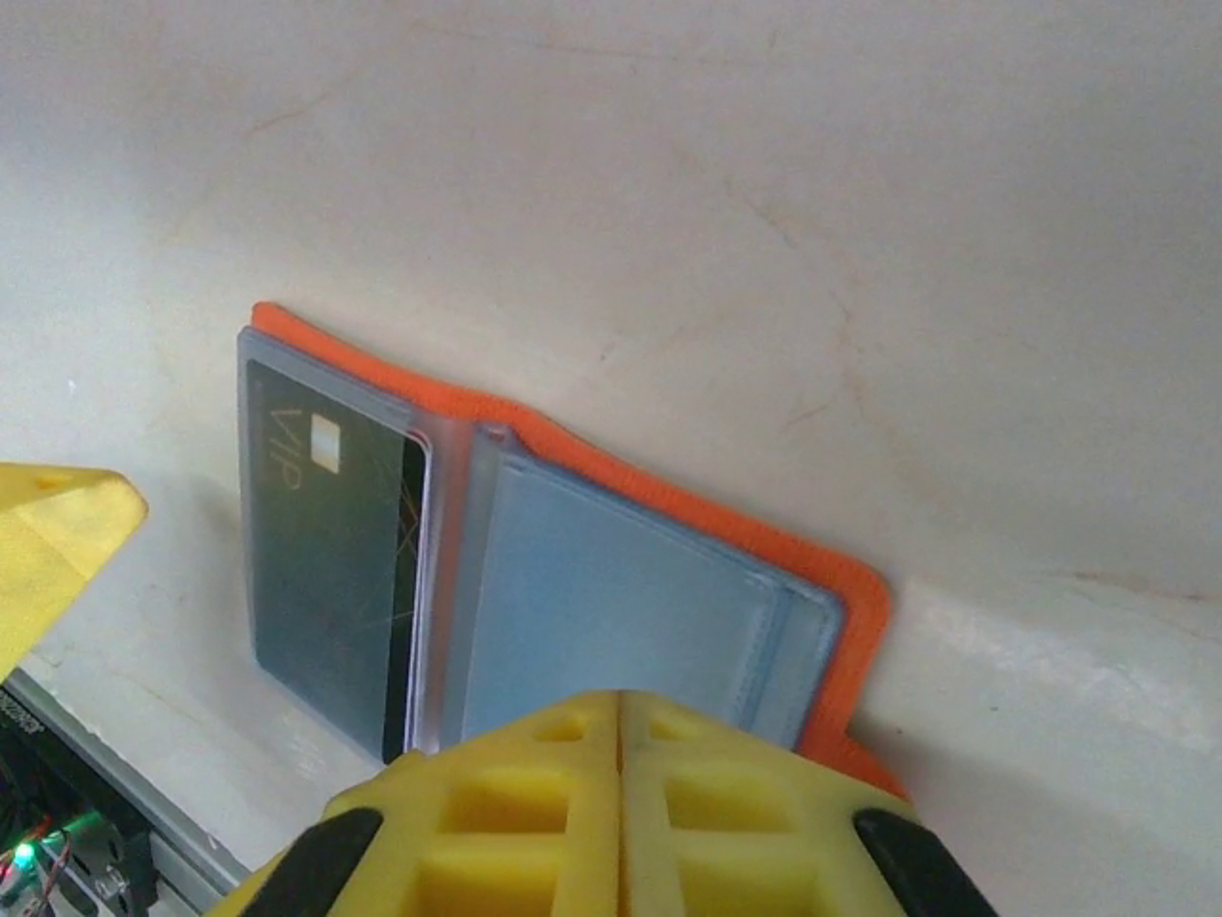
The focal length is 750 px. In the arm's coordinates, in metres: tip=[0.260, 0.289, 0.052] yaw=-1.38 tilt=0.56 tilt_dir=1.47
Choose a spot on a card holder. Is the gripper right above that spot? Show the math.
Card holder: at (631, 575)
Spot straight below the gripper: (720, 615)
Error right in the picture ≈ -0.017 m
Error up in the picture ≈ 0.003 m
Picture right, in the arm's axes = (cos(yaw), sin(yaw)) = (cos(-1.38), sin(-1.38)) = (0.190, -0.982)
Picture up, in the arm's axes = (-sin(yaw), cos(yaw)) = (0.982, 0.190)
Move = error right · picture right + error up · picture up = -0.017 · (0.190, -0.982) + 0.003 · (0.982, 0.190) = (0.000, 0.017) m
Target = tip + move = (0.260, 0.289) + (0.000, 0.017) = (0.260, 0.306) m
Distance to move = √(0.000² + 0.017²) = 0.017 m
Lined up (within 0.02 m)? 0.017 < 0.02, so yes
